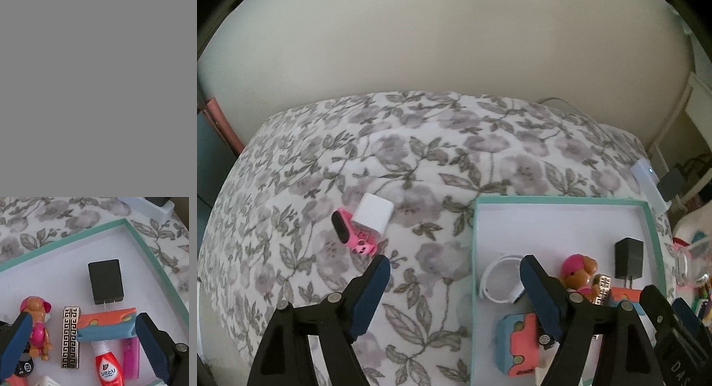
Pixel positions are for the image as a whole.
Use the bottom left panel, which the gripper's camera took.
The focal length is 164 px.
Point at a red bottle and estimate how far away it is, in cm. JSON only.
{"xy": [109, 369], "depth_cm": 15.7}
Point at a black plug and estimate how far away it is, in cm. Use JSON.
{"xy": [106, 281], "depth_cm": 20.3}
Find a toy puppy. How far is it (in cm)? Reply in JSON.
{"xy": [38, 326], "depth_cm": 17.8}
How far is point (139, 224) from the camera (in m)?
0.280
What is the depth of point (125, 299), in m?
0.216
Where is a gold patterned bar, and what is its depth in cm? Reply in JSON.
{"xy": [71, 337], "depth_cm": 18.6}
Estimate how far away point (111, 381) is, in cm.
15.0
